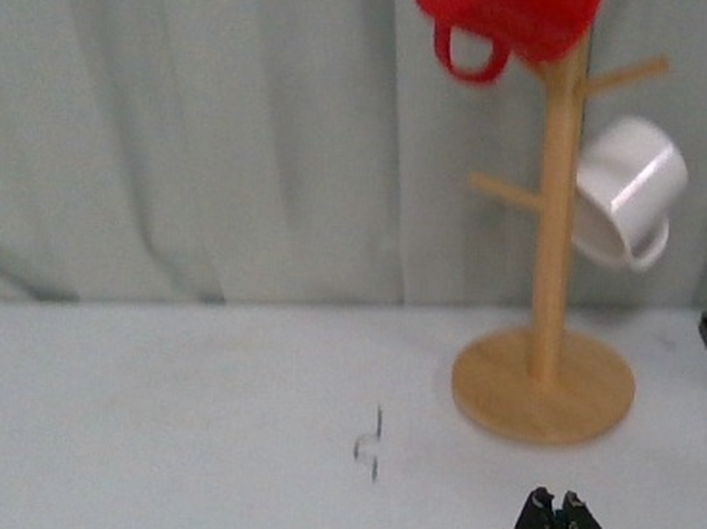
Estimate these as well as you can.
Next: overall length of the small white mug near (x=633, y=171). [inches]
I'd say 3.7 inches.
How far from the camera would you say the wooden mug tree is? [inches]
Close to 20.4 inches.
